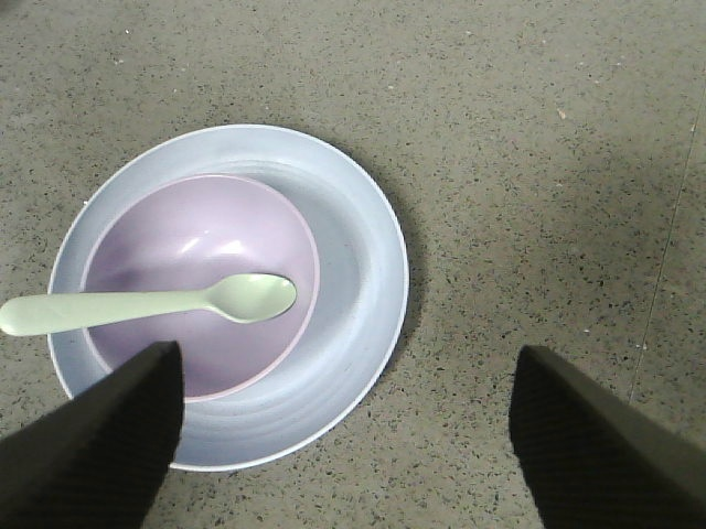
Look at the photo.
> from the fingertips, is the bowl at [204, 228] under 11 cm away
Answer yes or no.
No
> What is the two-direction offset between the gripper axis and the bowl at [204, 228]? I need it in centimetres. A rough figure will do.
Left: 10 cm and down: 5 cm
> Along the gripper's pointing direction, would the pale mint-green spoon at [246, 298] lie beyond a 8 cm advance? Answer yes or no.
Yes
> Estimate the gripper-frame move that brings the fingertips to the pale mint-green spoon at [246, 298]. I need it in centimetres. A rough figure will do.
Left: 6 cm, down: 8 cm and forward: 20 cm
